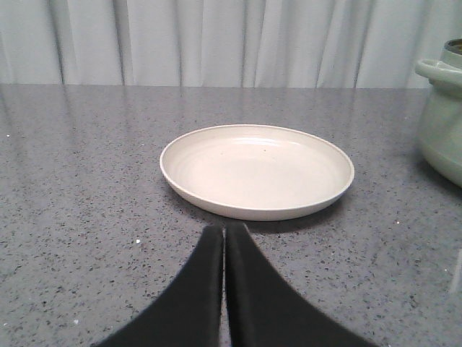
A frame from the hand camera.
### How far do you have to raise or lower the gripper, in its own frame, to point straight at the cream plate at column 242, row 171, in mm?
Move the gripper 85 mm down.

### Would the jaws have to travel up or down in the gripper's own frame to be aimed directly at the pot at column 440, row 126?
Move down.

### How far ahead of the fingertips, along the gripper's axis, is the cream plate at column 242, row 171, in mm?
It's 258 mm.

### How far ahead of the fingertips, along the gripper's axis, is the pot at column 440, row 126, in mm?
It's 241 mm.

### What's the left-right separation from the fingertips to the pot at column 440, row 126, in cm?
My estimate is 22.1 cm to the right.

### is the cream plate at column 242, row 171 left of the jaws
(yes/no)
No

